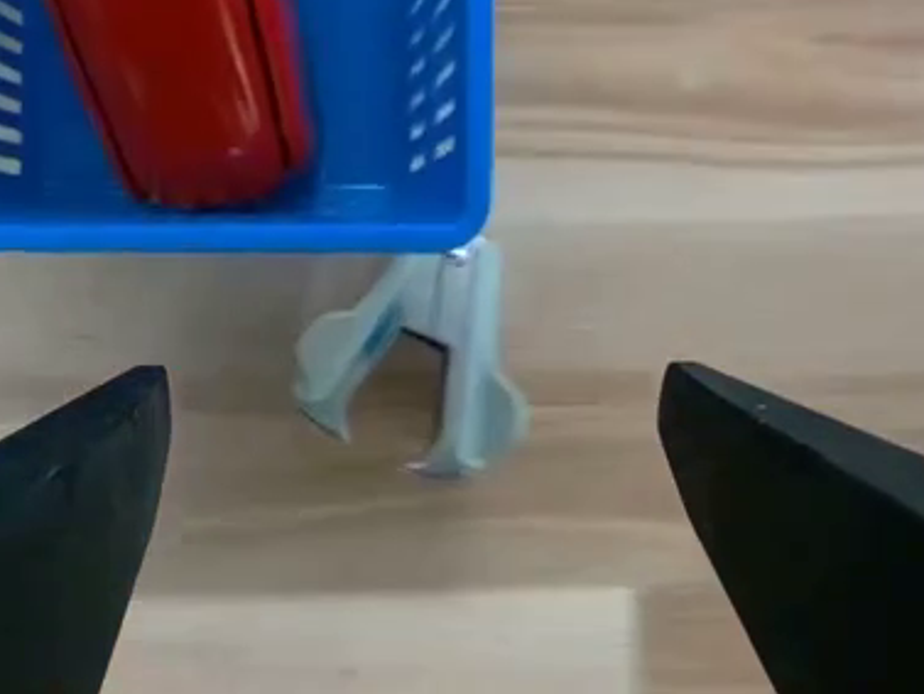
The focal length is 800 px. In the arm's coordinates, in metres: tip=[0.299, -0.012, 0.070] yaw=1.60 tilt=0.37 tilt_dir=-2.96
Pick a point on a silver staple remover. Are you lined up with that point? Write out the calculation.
Silver staple remover: pixel (469, 361)
Going straight down, the gripper lands at: (422, 338)
Gap right in the picture ~ 0.011 m
Gap up in the picture ~ -0.005 m
Picture right, in the arm's axes = (cos(yaw), sin(yaw)) = (cos(1.60), sin(1.60)) = (-0.029, 1.000)
Picture up, in the arm's axes = (-sin(yaw), cos(yaw)) = (-1.000, -0.029)
Move = gap right * picture right + gap up * picture up = 0.011 * (-0.029, 1.000) + (-0.005) * (-1.000, -0.029) = (0.005, 0.011) m
Goal = tip + move = (0.299, -0.012) + (0.005, 0.011) = (0.304, -0.001) m
Length of the move = sqrt(0.005**2 + 0.011**2) = 0.012 m
Lined up (within 0.02 m)? 0.012 < 0.02, so yes
